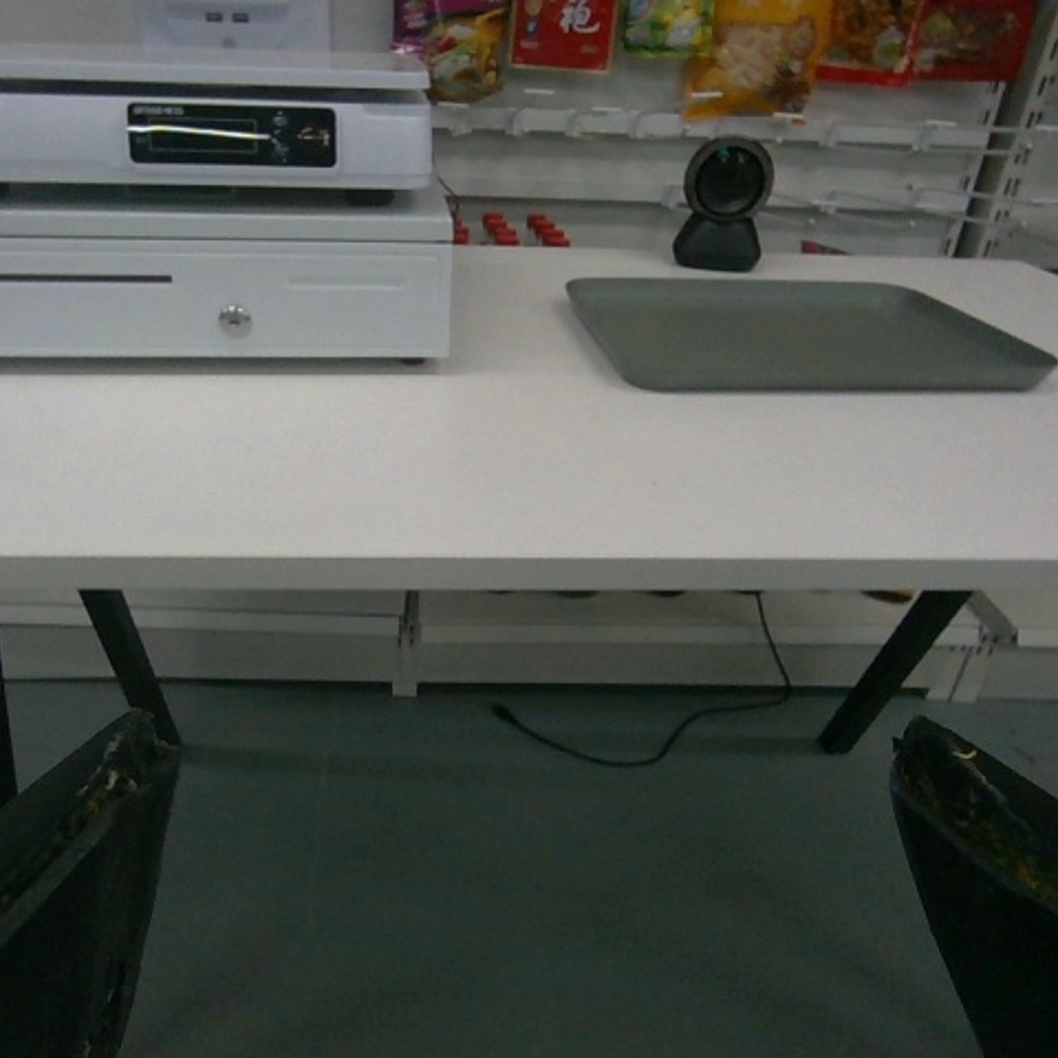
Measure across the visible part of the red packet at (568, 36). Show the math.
Physical size ≈ 15.0 cm
Endpoints: (510, 36), (613, 36)
Apparent size = 613 − 510 = 103 px
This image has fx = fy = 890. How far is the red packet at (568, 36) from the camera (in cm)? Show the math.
Distance = focal length × physical size ÷ apparent size = 890 × 15.0 ÷ 103 = 129.6 cm
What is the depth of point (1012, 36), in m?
1.275
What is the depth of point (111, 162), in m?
0.554
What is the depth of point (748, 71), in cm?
130.2
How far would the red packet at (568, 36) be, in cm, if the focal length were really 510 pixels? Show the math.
Distance = focal length × physical size ÷ apparent size = 510 × 15.0 ÷ 103 = 74.3 cm
